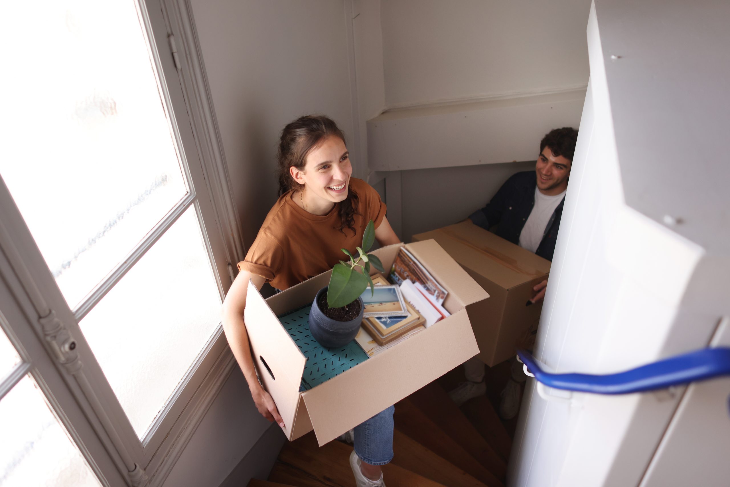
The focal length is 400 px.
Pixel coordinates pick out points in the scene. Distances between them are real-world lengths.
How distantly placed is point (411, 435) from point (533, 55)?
2028 mm

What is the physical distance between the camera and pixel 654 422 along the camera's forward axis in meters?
0.50

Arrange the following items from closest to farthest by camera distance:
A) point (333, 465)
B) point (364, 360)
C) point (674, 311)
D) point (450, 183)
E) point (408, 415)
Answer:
point (674, 311), point (364, 360), point (333, 465), point (408, 415), point (450, 183)

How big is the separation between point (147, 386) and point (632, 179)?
1.19 meters

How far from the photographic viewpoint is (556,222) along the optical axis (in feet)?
6.47

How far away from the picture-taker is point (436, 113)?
2.23 m

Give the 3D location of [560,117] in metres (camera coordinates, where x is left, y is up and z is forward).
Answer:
(-1.01, 0.65, 2.09)

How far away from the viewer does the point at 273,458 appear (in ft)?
5.90

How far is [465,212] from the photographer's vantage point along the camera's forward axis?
8.93 feet

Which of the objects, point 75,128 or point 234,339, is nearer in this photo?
point 75,128

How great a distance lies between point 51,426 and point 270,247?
2.22 feet

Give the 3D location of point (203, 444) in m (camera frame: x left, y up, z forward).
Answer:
(0.54, -0.67, 1.34)

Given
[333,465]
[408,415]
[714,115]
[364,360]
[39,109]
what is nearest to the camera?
[714,115]

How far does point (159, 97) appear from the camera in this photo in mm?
1044

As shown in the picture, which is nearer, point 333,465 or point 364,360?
point 364,360

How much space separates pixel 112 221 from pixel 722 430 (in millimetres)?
1150

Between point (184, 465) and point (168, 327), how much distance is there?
452mm

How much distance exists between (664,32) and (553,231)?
4.22 feet

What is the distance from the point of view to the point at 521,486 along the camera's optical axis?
4.40 ft

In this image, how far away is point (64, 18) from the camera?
79 centimetres

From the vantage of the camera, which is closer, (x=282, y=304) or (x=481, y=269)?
(x=282, y=304)

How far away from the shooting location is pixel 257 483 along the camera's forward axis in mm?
1562

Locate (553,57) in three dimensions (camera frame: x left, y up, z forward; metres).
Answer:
(-0.98, 0.97, 2.10)
